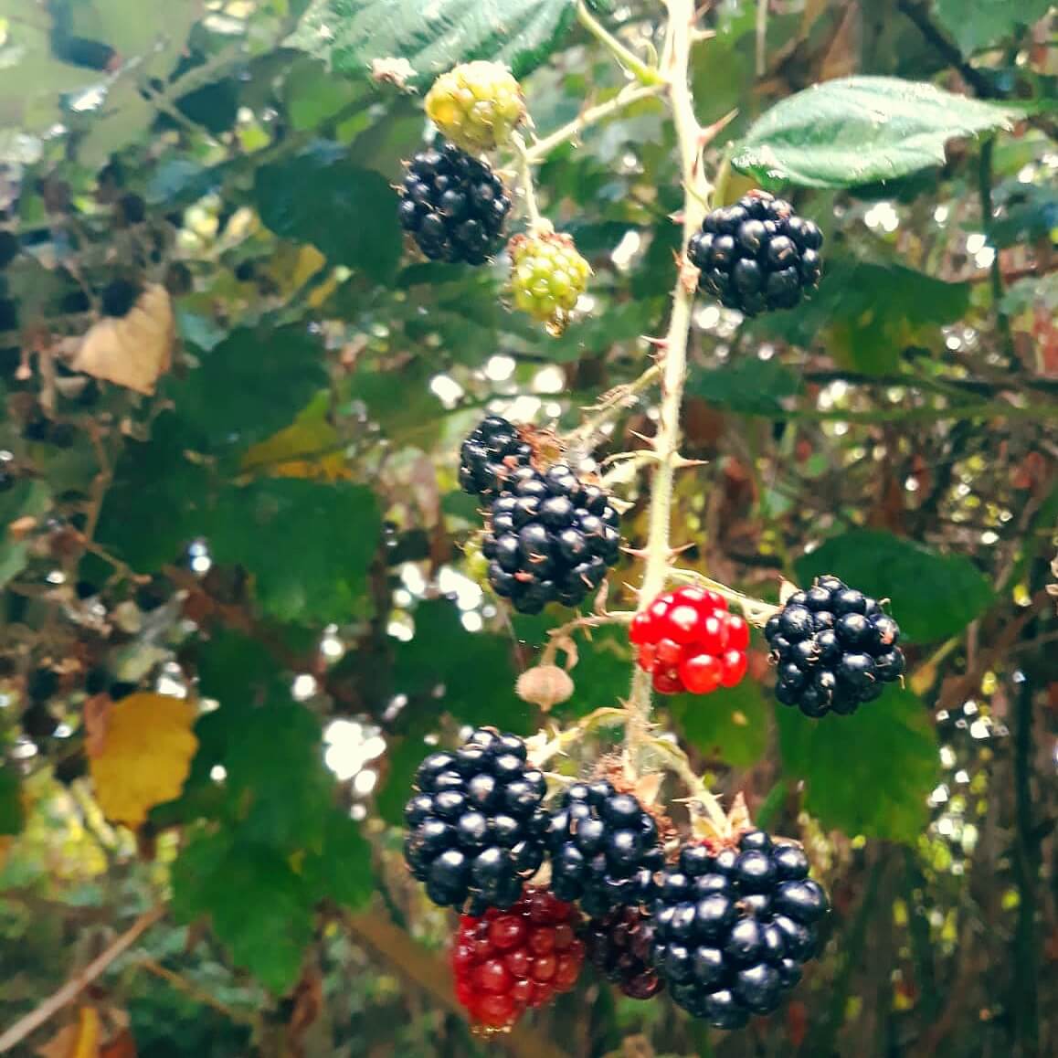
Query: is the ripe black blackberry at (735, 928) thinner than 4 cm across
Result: yes
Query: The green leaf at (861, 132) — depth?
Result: roughly 0.22 m
